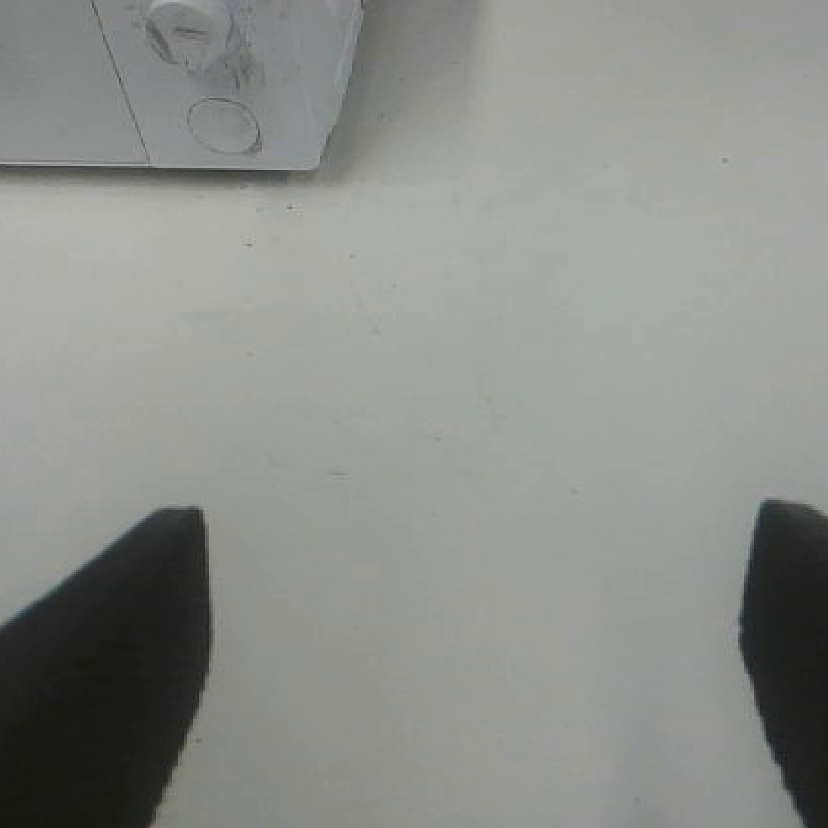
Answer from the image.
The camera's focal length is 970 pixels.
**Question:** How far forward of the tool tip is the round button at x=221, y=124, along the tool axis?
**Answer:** 410 millimeters.

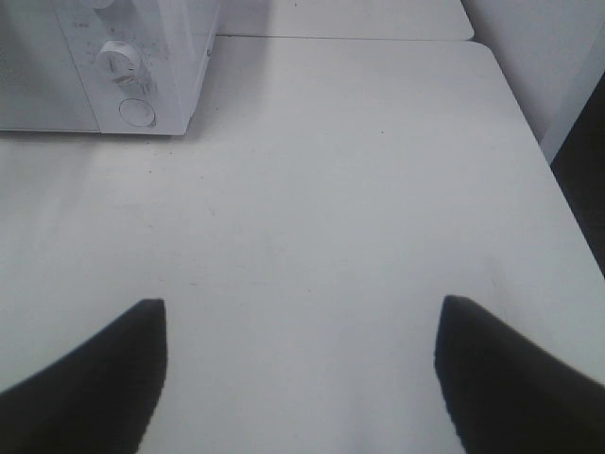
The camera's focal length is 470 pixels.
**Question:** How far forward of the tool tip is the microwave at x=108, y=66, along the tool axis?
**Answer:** 354 millimeters.

